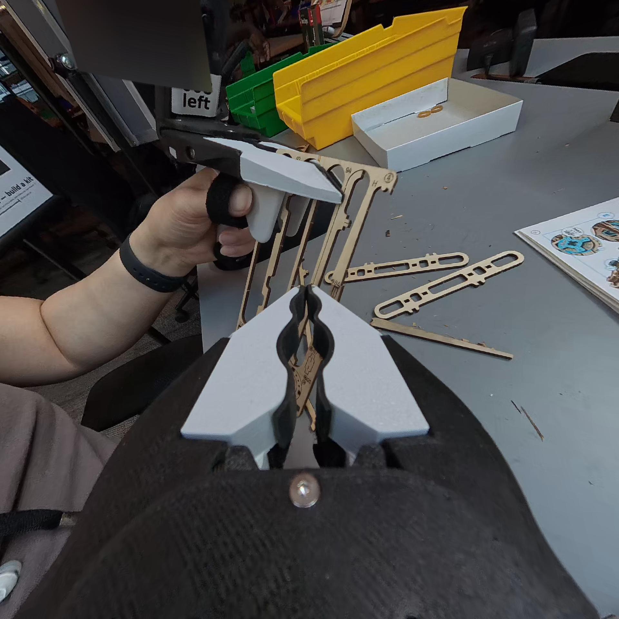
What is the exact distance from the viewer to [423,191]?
313 millimetres

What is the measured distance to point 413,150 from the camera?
1.098ft

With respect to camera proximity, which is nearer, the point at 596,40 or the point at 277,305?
the point at 277,305

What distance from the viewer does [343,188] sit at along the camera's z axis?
0.148 m

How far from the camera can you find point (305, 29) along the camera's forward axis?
0.925m

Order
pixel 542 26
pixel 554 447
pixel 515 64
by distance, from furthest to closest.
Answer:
pixel 542 26 → pixel 515 64 → pixel 554 447

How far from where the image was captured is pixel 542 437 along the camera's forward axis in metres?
0.142

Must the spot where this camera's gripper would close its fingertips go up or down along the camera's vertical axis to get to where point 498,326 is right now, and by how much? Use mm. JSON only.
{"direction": "down", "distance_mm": 26}

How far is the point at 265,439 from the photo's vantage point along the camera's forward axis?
0.231ft

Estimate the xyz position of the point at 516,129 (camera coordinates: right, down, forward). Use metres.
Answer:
(0.269, -0.234, 0.338)

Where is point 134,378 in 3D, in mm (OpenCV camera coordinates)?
(-264, 103, 392)

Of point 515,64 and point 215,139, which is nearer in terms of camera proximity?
point 215,139

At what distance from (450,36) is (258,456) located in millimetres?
635

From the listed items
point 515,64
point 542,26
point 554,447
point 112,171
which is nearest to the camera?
point 554,447

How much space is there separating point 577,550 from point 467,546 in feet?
0.445

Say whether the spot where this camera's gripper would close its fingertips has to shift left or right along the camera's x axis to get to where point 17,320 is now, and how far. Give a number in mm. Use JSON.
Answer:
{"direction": "left", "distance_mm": 315}

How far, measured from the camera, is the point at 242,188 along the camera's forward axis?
17.6cm

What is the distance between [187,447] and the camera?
0.202 ft

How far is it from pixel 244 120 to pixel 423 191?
0.581m

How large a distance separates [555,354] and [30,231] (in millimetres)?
861

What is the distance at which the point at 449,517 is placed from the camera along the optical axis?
46 millimetres

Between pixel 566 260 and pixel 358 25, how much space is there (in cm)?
458.2

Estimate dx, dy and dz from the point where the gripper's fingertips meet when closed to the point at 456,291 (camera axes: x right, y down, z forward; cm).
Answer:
(12.2, -0.2, 6.1)

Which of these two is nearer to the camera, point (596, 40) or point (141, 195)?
point (596, 40)

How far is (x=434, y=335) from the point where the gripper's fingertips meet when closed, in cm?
10.8

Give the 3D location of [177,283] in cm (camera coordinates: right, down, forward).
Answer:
(-14.1, -2.8, 27.7)

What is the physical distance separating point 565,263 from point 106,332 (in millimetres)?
444
